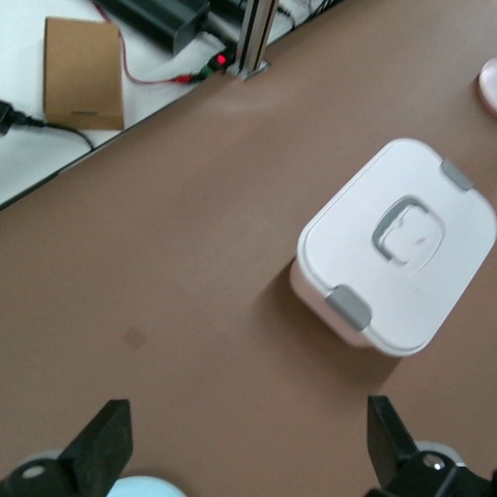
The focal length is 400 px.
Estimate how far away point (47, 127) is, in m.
0.68
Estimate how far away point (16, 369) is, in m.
0.56
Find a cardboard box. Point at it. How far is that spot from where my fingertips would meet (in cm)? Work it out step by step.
Where the fingertips would meet: at (251, 404), depth ≈ 16.4 cm
Cardboard box: at (83, 69), depth ≈ 68.0 cm
Ahead = object depth - fingertip depth = 68.0 - 16.4 = 51.6 cm
Right of the fingertips ≈ -32.0 cm
Down from the fingertips ≈ -37.5 cm
Distance = √(ahead² + right² + down²) = √(51.6² + (-32.0)² + (-37.5)²) = 71.4 cm
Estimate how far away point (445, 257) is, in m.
0.62
